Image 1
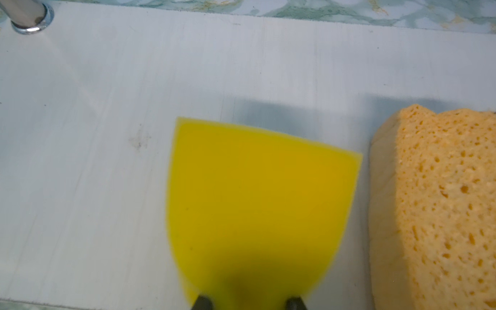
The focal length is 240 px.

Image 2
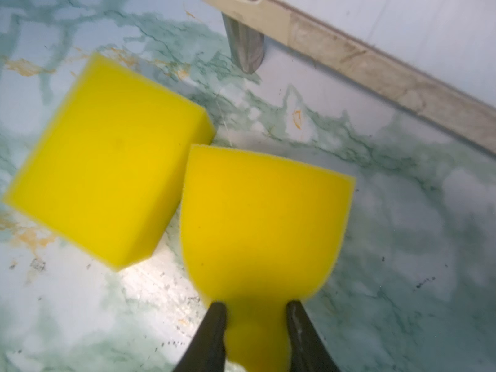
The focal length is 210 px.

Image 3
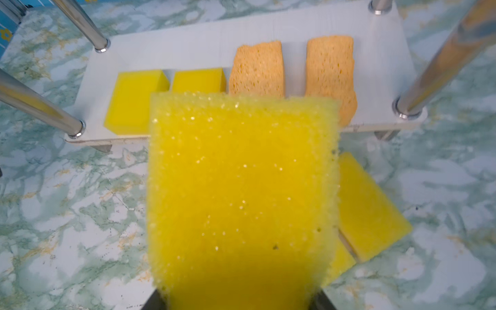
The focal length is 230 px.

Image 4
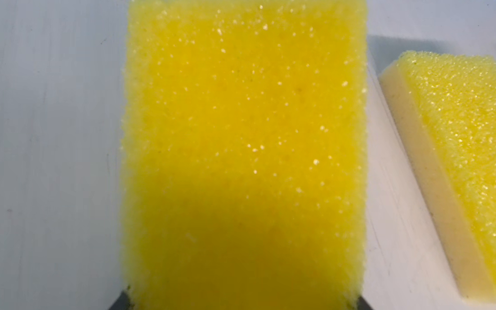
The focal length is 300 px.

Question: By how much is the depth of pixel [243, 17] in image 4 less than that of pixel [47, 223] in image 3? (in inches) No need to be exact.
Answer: 11in

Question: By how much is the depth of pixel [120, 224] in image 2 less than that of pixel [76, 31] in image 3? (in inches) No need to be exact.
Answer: 17in

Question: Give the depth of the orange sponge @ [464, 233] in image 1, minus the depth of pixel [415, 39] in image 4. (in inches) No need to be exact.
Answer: -4in

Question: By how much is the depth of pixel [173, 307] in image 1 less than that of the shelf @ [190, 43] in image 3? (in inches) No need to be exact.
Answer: 10in

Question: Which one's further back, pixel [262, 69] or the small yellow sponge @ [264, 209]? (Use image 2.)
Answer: Pixel [262, 69]

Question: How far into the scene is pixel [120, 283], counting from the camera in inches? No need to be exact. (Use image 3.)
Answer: 13in

